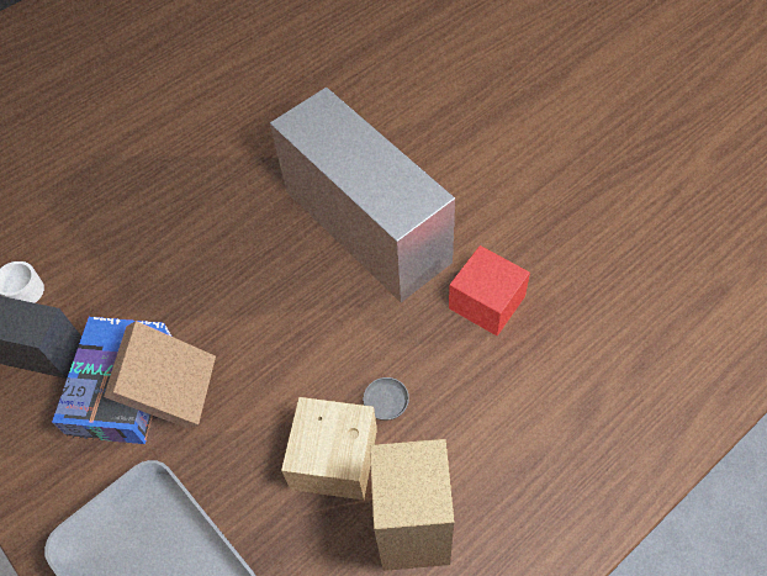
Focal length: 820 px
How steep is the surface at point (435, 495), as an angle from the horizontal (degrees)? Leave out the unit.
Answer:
0
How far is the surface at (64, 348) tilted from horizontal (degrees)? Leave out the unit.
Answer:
90
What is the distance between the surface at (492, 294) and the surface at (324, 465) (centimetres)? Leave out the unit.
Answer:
27
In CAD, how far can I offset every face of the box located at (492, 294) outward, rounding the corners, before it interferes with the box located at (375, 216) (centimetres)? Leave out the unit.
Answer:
3
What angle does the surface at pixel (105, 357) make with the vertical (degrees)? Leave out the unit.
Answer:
90
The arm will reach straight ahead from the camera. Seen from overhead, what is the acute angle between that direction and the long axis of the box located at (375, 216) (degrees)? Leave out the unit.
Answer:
36
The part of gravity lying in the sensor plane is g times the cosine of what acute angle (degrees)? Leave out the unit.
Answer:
59
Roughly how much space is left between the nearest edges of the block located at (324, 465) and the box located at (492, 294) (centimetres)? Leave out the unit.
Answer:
17
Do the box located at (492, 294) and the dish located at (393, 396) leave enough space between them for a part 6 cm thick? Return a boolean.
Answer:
True
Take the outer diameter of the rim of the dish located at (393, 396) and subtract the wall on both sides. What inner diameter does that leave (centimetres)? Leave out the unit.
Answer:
5
